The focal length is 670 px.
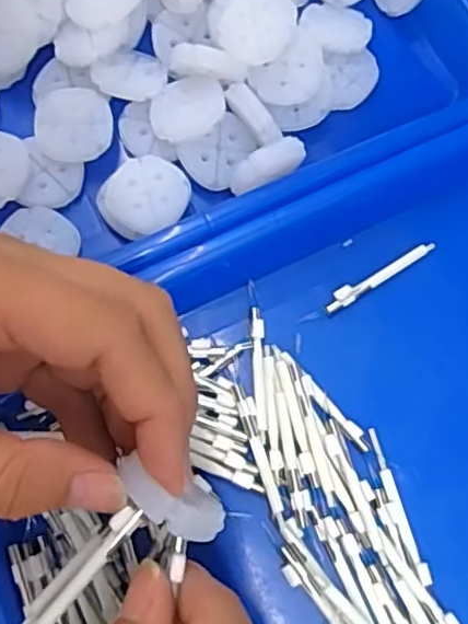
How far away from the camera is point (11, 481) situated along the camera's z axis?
191 mm

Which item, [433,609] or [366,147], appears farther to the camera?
[366,147]

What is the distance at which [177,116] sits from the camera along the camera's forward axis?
1.020ft

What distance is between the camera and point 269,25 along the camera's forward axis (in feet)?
1.008

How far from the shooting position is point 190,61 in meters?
0.306

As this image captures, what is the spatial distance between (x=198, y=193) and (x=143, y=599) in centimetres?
18.4

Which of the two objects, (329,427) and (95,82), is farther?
(95,82)

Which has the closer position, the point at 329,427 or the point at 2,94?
the point at 329,427

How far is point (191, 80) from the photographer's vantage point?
1.044 ft

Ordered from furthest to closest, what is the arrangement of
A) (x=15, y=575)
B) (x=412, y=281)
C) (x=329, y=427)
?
(x=412, y=281), (x=329, y=427), (x=15, y=575)

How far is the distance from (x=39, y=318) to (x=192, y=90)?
0.173 m

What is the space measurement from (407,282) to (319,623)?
150 millimetres

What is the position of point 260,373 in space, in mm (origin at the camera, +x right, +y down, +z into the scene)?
(12, 27, 289)

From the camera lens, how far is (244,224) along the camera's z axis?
0.950 feet

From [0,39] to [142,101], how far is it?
0.076 metres

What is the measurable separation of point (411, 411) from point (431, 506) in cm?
4.0

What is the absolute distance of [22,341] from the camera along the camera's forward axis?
18.5cm

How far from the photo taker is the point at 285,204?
0.962 ft

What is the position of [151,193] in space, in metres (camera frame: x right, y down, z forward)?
(-0.038, -0.054, 0.306)

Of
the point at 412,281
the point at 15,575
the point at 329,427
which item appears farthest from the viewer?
the point at 412,281

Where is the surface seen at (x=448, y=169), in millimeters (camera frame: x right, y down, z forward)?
(99, -66, 308)

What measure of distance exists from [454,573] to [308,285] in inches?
5.42

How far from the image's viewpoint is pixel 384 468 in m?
0.280
